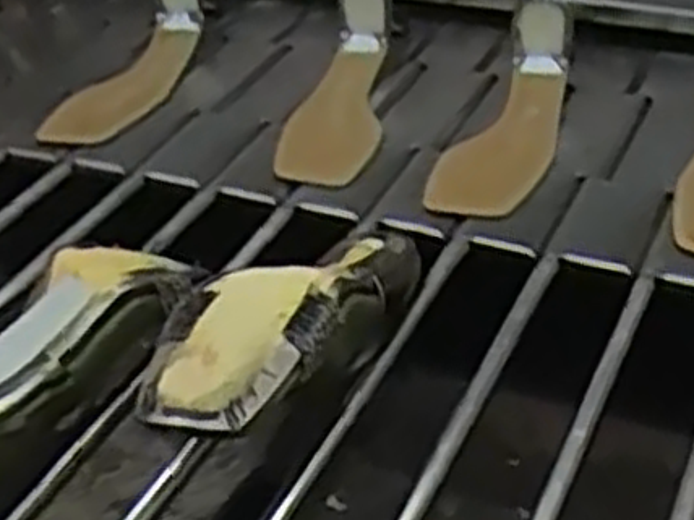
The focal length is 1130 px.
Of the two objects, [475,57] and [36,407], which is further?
[475,57]

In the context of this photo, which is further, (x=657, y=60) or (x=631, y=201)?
(x=657, y=60)

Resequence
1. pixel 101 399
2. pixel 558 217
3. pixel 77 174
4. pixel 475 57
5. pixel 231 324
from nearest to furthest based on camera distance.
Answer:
pixel 231 324 → pixel 101 399 → pixel 558 217 → pixel 77 174 → pixel 475 57

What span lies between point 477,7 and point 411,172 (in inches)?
9.84

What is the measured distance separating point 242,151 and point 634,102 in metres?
0.304

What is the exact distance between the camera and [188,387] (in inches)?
21.74

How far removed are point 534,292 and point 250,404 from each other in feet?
0.776

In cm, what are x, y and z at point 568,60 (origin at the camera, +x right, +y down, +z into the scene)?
(17.2, -15.5, 87.7)

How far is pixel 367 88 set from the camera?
90.7 cm

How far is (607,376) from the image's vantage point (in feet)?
2.081

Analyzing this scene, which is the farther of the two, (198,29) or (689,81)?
(198,29)

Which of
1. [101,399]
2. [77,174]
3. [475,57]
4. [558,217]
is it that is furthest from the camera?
[475,57]

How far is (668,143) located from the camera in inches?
32.23

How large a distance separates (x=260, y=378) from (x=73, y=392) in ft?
0.404

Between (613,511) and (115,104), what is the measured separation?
49.5 centimetres

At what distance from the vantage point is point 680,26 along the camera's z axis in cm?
94.6

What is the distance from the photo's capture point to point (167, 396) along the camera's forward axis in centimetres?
55.2

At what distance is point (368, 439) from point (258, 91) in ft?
0.977

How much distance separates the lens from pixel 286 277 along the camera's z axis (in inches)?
23.32

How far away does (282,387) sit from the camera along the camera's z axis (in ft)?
1.816

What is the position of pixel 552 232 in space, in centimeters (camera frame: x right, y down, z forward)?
(13.6, -1.8, 74.8)

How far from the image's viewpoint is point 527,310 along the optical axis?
2.321ft

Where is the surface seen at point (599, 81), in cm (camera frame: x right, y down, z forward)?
(19.9, -14.1, 89.0)
